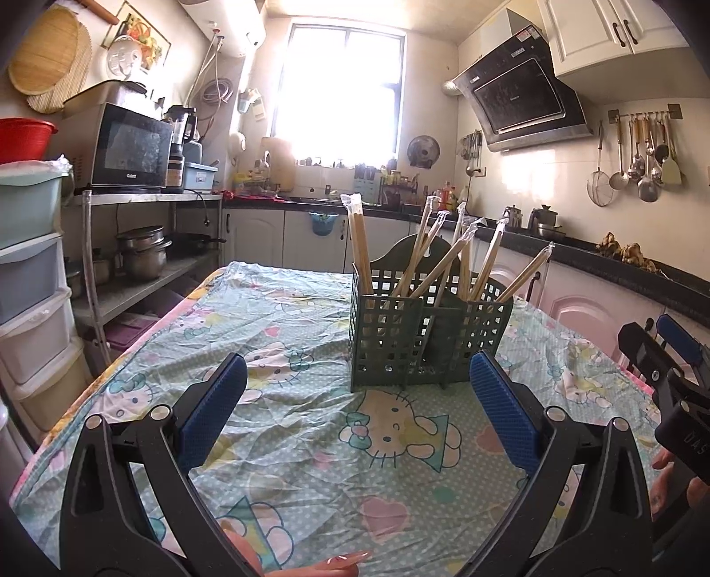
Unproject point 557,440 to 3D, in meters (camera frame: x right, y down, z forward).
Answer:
(0.056, 0.043, 0.050)

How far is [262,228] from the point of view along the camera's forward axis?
1.658 metres

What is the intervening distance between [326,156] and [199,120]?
1104mm

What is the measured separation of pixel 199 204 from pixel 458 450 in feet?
6.076

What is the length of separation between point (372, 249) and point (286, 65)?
1.949m

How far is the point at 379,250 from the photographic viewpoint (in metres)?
1.796

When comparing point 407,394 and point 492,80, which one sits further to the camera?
point 492,80

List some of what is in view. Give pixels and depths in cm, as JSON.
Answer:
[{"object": "tabletop", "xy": [311, 466], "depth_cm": 17.1}, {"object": "green slotted plastic holder", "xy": [417, 337], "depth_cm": 27.1}]

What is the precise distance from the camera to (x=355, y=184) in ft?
7.125

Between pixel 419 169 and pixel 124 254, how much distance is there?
220.2 cm

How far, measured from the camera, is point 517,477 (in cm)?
15.4

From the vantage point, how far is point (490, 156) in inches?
66.27

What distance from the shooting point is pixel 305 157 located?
6.891 ft

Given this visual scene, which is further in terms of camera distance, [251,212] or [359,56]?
[359,56]

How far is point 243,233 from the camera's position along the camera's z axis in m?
1.650

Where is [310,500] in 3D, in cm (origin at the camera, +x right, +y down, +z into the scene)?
(-3.0, 14.8, 14.1)

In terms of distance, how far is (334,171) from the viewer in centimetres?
214.6

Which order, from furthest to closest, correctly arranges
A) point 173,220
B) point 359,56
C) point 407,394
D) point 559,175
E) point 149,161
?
point 359,56
point 173,220
point 559,175
point 149,161
point 407,394
